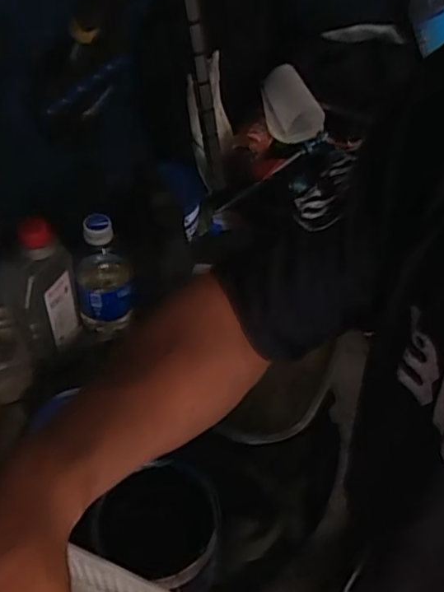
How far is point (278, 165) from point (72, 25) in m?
0.396

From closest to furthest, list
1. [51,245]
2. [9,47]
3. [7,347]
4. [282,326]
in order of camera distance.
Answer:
[282,326], [9,47], [51,245], [7,347]

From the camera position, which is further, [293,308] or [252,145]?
[252,145]

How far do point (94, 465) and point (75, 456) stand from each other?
1.3 cm

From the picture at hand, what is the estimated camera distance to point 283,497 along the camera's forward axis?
0.572 m

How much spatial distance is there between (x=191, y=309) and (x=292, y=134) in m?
0.535

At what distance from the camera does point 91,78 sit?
1.796 feet

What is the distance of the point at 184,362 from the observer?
352 mm

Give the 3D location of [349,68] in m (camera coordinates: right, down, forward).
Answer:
(0.192, -0.342, 0.893)

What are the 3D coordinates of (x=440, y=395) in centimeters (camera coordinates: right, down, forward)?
(10.8, 4.9, 29.3)

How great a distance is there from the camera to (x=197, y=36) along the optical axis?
66.5cm

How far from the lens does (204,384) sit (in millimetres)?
367

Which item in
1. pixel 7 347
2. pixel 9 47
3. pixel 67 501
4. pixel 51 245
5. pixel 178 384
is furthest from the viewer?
pixel 7 347

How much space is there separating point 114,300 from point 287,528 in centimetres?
30.2

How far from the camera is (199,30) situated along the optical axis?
660 millimetres

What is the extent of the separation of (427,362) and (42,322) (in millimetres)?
426

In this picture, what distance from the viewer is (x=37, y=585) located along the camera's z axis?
0.712 ft

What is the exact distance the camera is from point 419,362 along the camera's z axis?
30.8cm

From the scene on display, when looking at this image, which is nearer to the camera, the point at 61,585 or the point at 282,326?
the point at 61,585

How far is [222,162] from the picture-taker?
0.789 metres

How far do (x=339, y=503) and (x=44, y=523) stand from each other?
427 mm

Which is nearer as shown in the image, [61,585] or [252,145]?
[61,585]

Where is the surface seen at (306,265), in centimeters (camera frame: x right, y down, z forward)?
(5.1, -1.9, 36.1)
